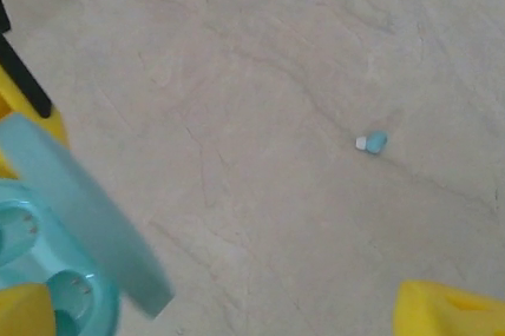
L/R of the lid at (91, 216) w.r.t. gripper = left
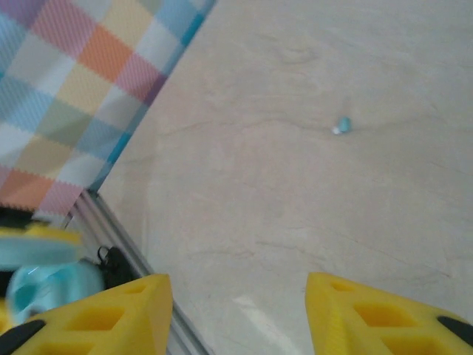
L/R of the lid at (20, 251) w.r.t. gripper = left
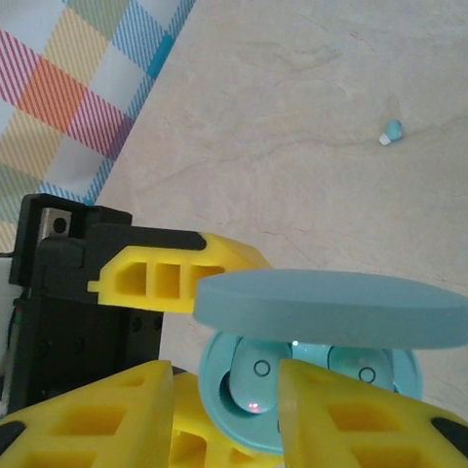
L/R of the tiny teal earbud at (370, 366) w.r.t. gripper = right
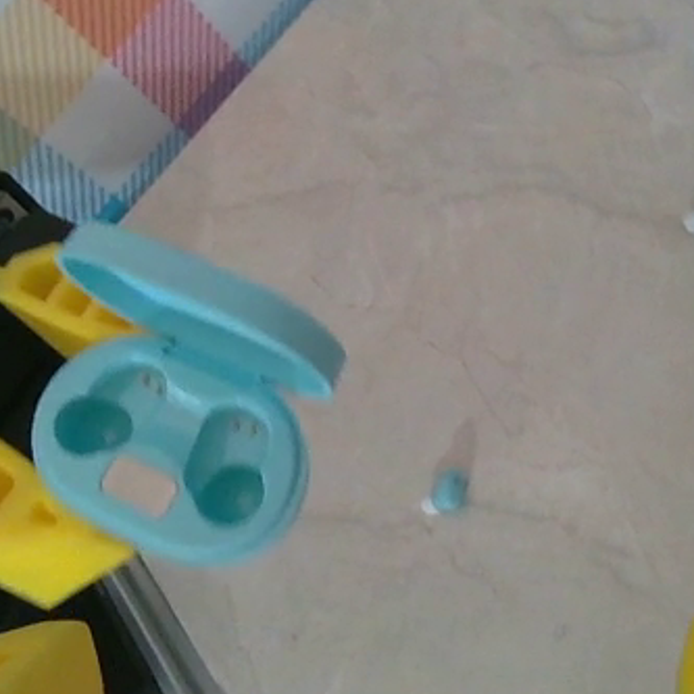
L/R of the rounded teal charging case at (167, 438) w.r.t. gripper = left
